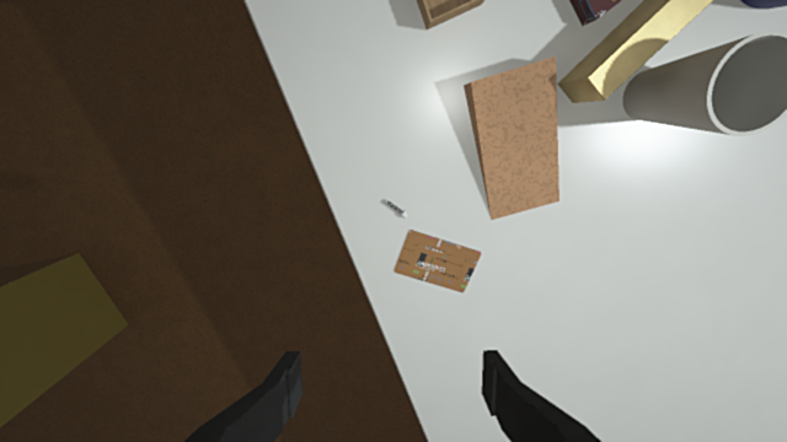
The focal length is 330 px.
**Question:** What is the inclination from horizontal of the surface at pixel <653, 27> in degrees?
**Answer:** 1

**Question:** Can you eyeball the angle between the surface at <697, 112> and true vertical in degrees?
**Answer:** 6

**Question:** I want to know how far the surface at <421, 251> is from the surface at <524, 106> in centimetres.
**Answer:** 17.5

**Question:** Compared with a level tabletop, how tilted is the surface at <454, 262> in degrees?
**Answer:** 0

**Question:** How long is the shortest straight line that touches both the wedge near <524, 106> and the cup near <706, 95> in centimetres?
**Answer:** 7.1

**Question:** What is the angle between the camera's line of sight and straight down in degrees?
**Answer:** 18

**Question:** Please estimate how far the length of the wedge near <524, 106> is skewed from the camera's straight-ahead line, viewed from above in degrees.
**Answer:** 12

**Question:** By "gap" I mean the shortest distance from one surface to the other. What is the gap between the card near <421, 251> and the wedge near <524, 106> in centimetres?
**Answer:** 3.7

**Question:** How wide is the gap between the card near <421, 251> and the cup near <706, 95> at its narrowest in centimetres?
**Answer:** 19.7

